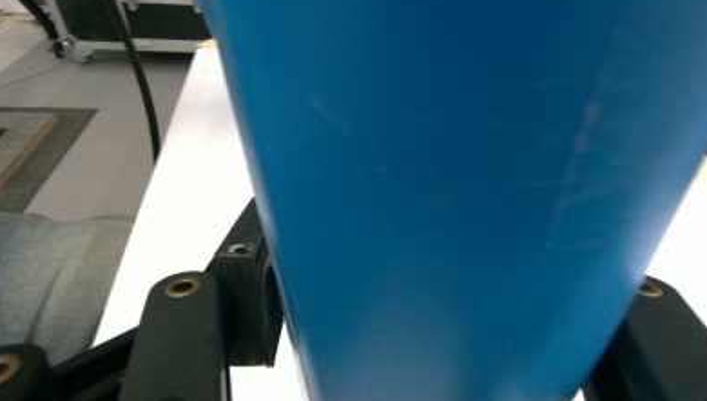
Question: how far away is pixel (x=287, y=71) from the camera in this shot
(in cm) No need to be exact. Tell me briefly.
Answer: Roughly 4 centimetres from the viewpoint.

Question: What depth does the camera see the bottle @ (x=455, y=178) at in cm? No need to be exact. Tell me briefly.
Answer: Maybe 4 centimetres.

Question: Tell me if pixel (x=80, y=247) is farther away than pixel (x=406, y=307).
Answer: Yes

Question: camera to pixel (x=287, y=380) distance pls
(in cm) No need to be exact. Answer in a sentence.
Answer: That's 21 centimetres.

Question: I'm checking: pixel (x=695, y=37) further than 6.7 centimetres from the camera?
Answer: No

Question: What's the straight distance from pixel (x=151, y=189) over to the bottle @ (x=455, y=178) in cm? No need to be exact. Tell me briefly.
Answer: Around 32 centimetres.

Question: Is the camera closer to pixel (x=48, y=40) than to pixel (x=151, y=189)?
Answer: No

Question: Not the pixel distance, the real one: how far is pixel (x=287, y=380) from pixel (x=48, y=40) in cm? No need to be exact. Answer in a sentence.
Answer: It's about 255 centimetres.

